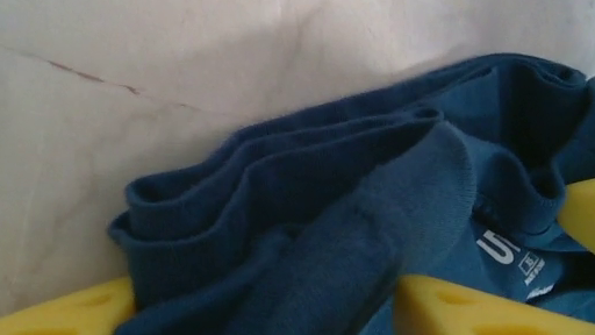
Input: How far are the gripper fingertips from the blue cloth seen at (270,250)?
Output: about 0.5 inches
